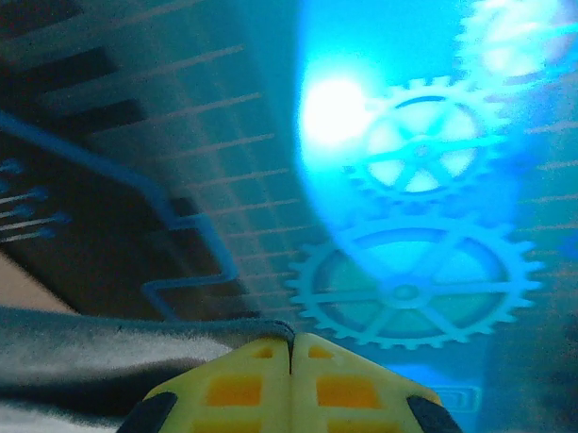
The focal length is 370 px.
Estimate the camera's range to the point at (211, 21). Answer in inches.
9.9 inches
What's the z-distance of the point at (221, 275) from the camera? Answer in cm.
46.2 centimetres
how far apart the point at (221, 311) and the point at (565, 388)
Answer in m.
0.541 metres
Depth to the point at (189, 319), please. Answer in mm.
547 millimetres
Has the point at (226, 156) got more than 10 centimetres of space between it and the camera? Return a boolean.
True
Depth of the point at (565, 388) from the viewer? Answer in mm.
564 millimetres
